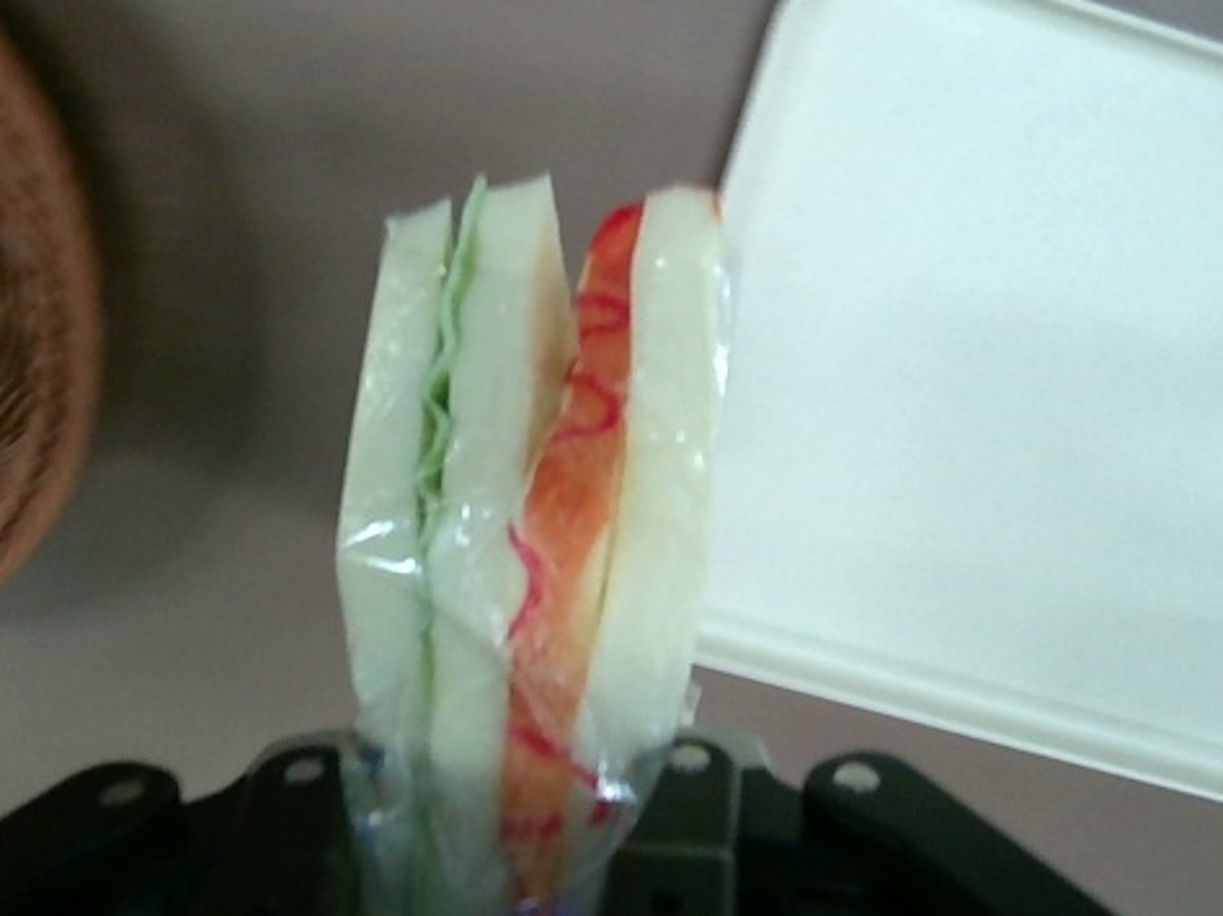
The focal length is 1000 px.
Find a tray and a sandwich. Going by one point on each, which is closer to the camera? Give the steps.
Tray: at (1061, 393), depth ≈ 35.6 cm
Sandwich: at (532, 525), depth ≈ 11.5 cm
Compare the depths: 11.5 < 35.6
Closer: sandwich
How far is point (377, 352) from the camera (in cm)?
13.1
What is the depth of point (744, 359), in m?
0.36
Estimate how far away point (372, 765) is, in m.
0.12
